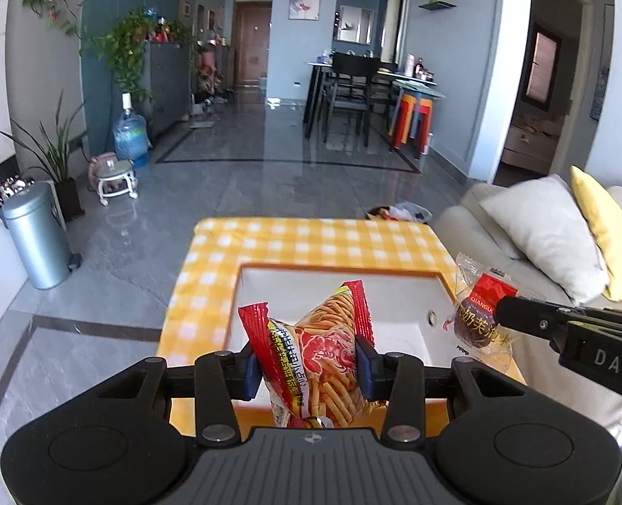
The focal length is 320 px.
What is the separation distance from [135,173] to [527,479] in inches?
95.46

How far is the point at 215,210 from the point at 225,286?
116.3 centimetres

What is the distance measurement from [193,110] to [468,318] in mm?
4108

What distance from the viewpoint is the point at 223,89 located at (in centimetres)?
471.5

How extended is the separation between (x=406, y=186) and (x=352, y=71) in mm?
1232

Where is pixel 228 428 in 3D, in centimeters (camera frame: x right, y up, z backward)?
(-1.8, -3.9, -6.0)

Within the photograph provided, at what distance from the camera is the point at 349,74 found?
250.4 cm

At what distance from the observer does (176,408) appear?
33.9 centimetres

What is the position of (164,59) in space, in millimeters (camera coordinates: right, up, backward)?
(-1325, 1766, -2250)

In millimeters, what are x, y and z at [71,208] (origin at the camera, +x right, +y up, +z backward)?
(-1354, 263, -1396)

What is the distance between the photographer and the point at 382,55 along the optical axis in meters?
3.974

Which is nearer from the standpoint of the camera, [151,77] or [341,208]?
[341,208]

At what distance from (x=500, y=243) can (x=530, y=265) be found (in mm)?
117

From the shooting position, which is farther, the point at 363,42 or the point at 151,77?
the point at 363,42

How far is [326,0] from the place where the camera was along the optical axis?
3470mm

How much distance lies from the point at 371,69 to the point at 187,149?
174.3 cm

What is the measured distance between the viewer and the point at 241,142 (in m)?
2.660

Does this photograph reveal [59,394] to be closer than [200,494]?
No

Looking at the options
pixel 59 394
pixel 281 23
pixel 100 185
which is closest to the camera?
pixel 59 394

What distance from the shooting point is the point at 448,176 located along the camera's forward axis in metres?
2.446

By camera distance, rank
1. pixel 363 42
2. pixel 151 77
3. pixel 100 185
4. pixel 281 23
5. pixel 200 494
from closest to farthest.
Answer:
1. pixel 200 494
2. pixel 100 185
3. pixel 151 77
4. pixel 281 23
5. pixel 363 42

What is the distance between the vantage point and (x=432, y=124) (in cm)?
275.3

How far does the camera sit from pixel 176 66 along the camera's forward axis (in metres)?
2.586
